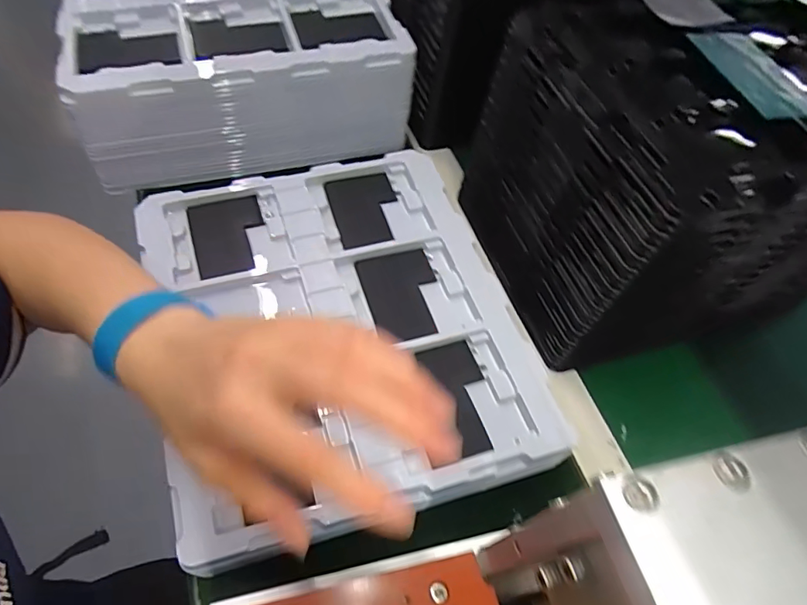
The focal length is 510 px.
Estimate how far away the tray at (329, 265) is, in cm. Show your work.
Edge pixels: (176, 556), (571, 430)
True size ≈ 34.3 cm
Size in pixels = √((571 − 176)² + (556 − 430)²) = 415 px
Depth = focal length × true size ÷ size in pixels = 510 × 34.3 ÷ 415 = 42.2 cm
